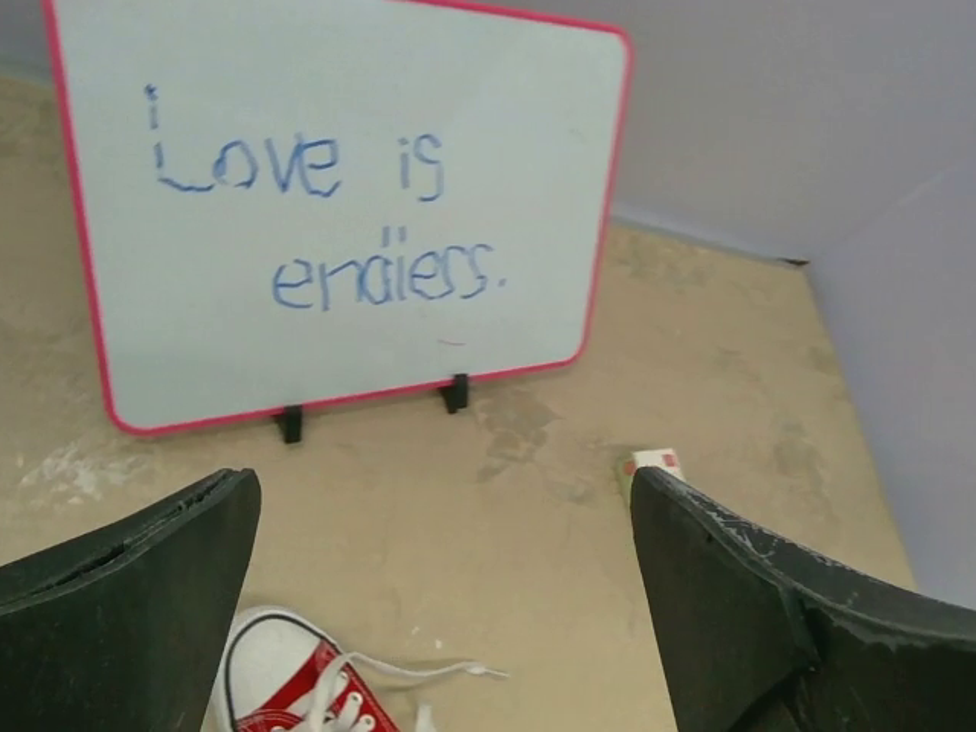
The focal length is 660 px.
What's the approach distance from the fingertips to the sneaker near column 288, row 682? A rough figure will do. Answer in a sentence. The fingertips would come level with the sneaker near column 288, row 682 after a forward move of 5 cm.
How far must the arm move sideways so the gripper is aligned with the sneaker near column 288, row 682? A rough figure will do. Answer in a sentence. Laterally, the sneaker near column 288, row 682 lies away from the gripper tips by 11 cm left.
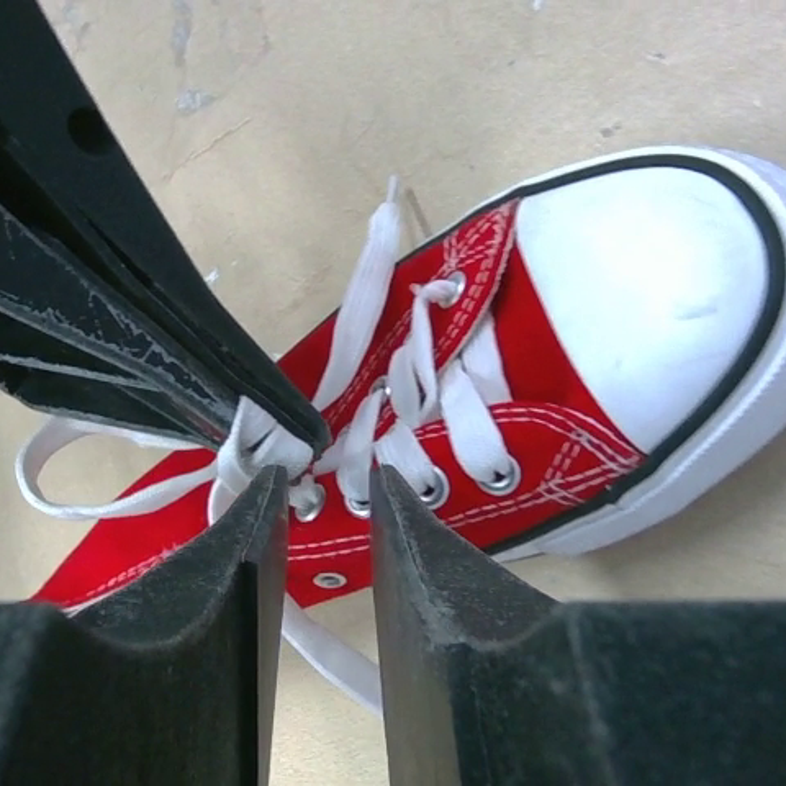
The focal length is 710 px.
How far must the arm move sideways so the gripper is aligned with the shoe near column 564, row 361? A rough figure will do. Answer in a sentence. Laterally, the shoe near column 564, row 361 lies away from the gripper tips by 5 cm right.
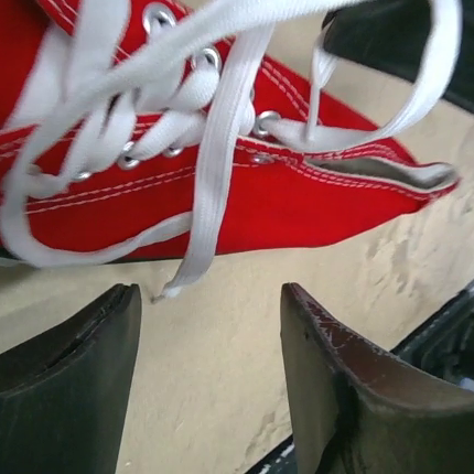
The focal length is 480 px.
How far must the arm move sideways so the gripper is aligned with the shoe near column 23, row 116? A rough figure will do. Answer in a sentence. Laterally, the shoe near column 23, row 116 lies away from the gripper tips by 4 cm left.
